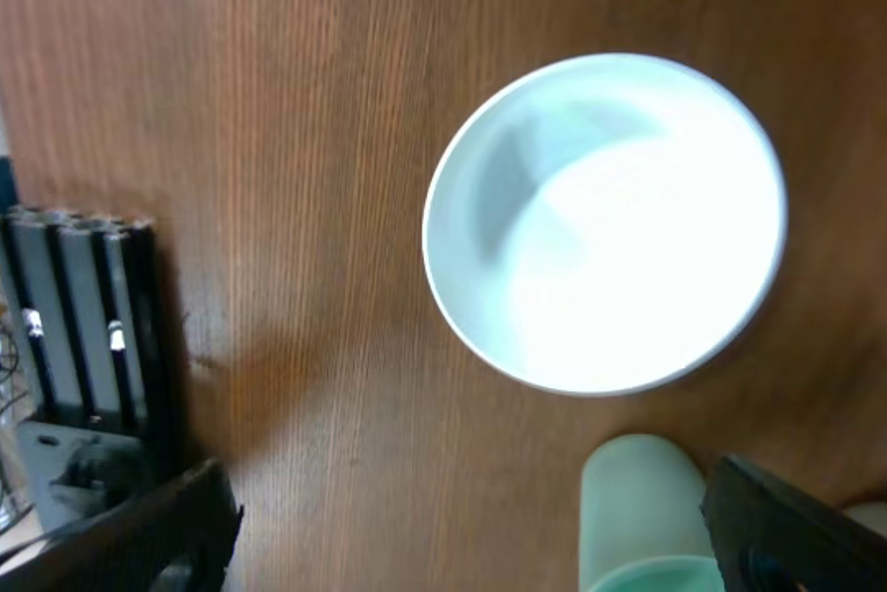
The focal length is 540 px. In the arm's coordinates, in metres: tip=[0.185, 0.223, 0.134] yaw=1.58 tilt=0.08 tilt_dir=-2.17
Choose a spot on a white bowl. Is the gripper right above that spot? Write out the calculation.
White bowl: pixel (603, 212)
Where the gripper would land: (498, 241)
Error right in the image ≈ 0.044 m
Error up in the image ≈ 0.012 m
Image right, in the arm's axes = (cos(yaw), sin(yaw)) = (cos(1.58), sin(1.58)) = (-0.009, 1.000)
Image up, in the arm's axes = (-sin(yaw), cos(yaw)) = (-1.000, -0.009)
Move = error right · image right + error up · image up = 0.044 · (-0.009, 1.000) + 0.012 · (-1.000, -0.009) = (-0.012, 0.044) m
Goal = tip + move = (0.185, 0.223) + (-0.012, 0.044) = (0.173, 0.267) m
Length of the move = √((-0.012)² + 0.044²) = 0.046 m
Lined up (within 0.02 m)? 0.046 ≥ 0.02, so no
